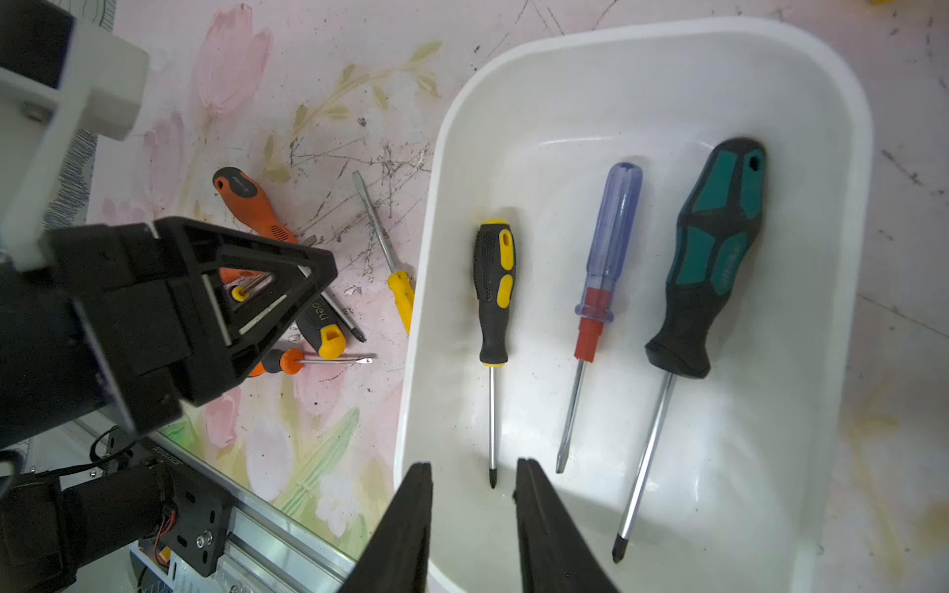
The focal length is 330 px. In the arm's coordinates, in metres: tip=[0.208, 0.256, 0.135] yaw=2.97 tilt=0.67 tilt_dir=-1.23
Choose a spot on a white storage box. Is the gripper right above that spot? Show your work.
White storage box: pixel (436, 215)
Going straight down, the gripper lands at: (542, 397)
Gap right in the picture ≈ -0.041 m
Gap up in the picture ≈ 0.093 m
Picture right, in the arm's axes = (cos(yaw), sin(yaw)) = (cos(2.97), sin(2.97)) = (-0.985, 0.171)
Picture up, in the arm's axes = (-sin(yaw), cos(yaw)) = (-0.171, -0.985)
Move = gap right · picture right + gap up · picture up = -0.041 · (-0.985, 0.171) + 0.093 · (-0.171, -0.985) = (0.024, -0.099) m
Goal = tip + move = (0.208, 0.256) + (0.024, -0.099) = (0.232, 0.157) m
Distance to move = √(0.024² + (-0.099)²) = 0.102 m
Lined up (within 0.02 m)? 0.102 ≥ 0.02, so no
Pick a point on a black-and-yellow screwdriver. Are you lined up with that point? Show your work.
Black-and-yellow screwdriver: pixel (495, 293)
Going straight down, the gripper lands at: (542, 397)
Gap right in the picture ≈ -0.023 m
Gap up in the picture ≈ 0.060 m
Picture right, in the arm's axes = (cos(yaw), sin(yaw)) = (cos(2.97), sin(2.97)) = (-0.985, 0.171)
Picture up, in the arm's axes = (-sin(yaw), cos(yaw)) = (-0.171, -0.985)
Move = gap right · picture right + gap up · picture up = -0.023 · (-0.985, 0.171) + 0.060 · (-0.171, -0.985) = (0.012, -0.063) m
Goal = tip + move = (0.208, 0.256) + (0.012, -0.063) = (0.220, 0.193) m
Distance to move = √(0.012² + (-0.063)²) = 0.064 m
Lined up (within 0.02 m)? 0.064 ≥ 0.02, so no
